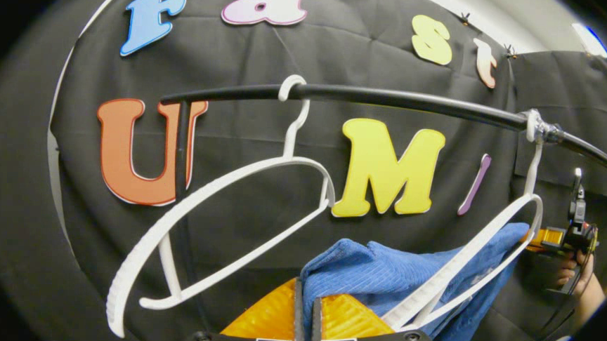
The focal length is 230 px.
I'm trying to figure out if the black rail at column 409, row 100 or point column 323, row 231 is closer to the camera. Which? the black rail at column 409, row 100
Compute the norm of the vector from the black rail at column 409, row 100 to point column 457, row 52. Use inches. approx. 26.7in
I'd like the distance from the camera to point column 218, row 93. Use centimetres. approx. 22.0cm
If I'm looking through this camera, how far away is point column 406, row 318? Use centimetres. approx. 8.4cm
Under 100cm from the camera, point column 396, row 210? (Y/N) Y
